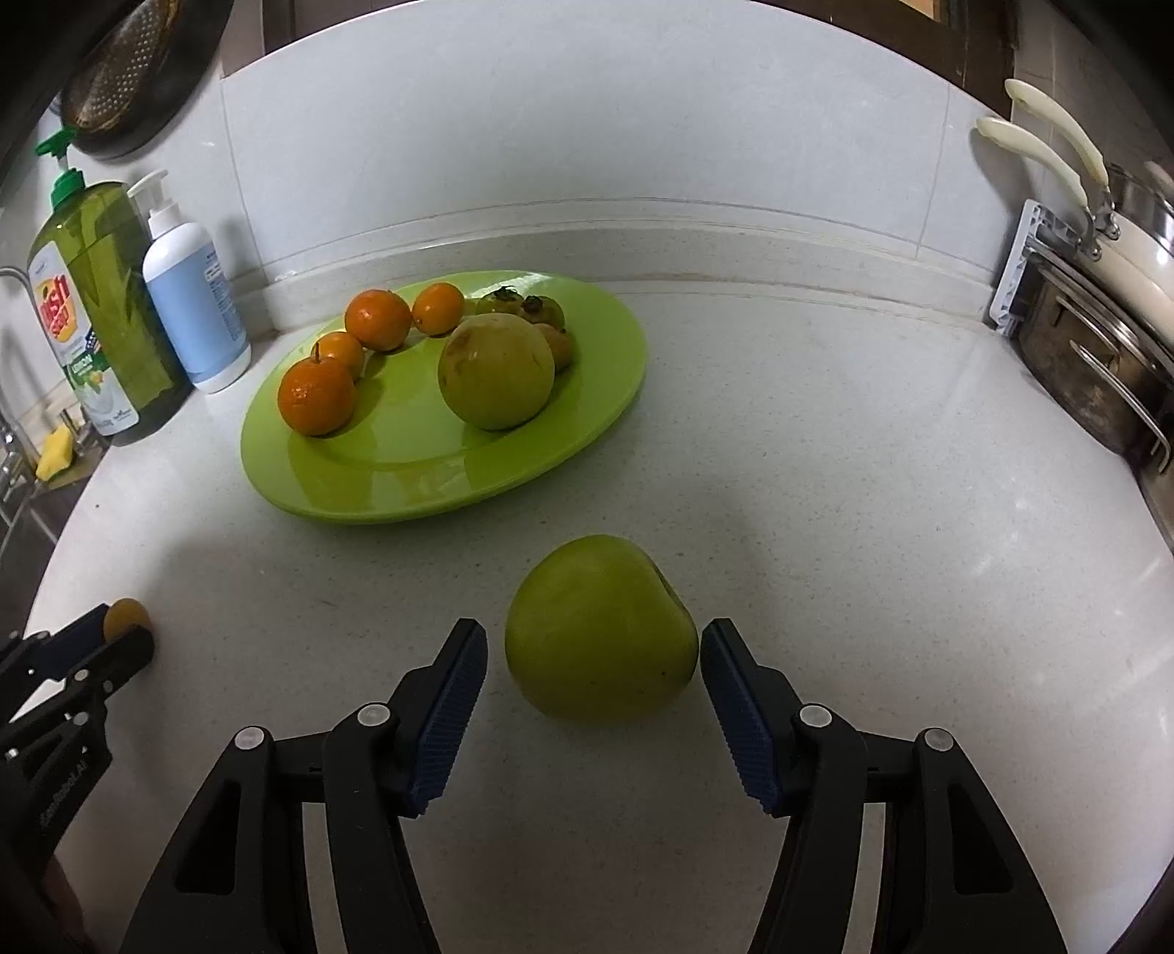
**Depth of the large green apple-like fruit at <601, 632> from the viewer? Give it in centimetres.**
I'd say 9.2 centimetres.

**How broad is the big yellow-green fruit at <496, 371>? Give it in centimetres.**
Best guess: 4.7 centimetres.

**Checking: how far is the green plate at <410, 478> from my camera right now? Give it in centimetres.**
Maybe 16.9 centimetres.

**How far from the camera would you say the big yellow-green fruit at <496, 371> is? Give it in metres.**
Around 0.163 metres.

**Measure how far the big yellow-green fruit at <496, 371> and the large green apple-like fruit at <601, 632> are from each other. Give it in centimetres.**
That's roughly 11.1 centimetres.

